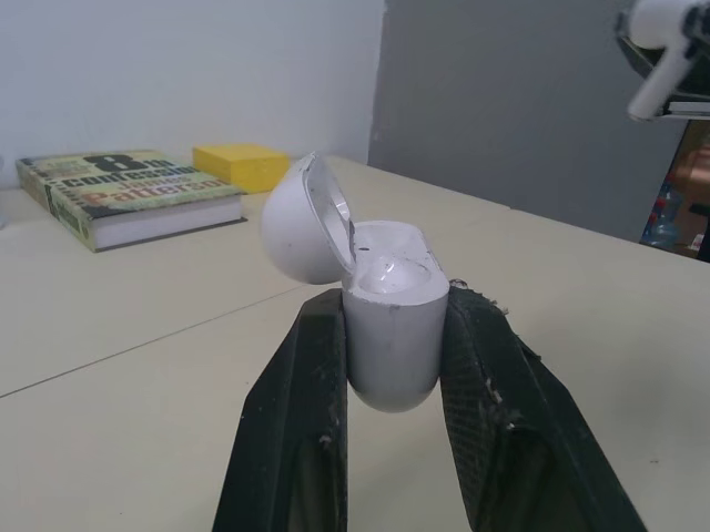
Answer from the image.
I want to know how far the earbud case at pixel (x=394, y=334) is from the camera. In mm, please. about 77 mm
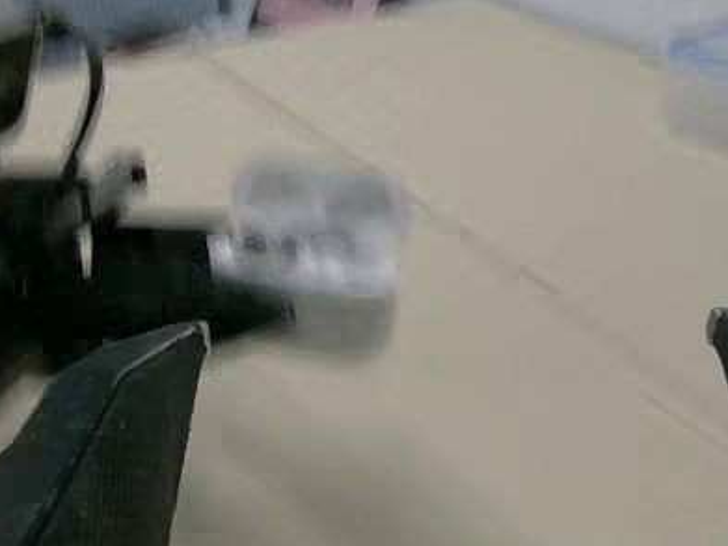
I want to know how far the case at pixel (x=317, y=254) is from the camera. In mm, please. about 206 mm
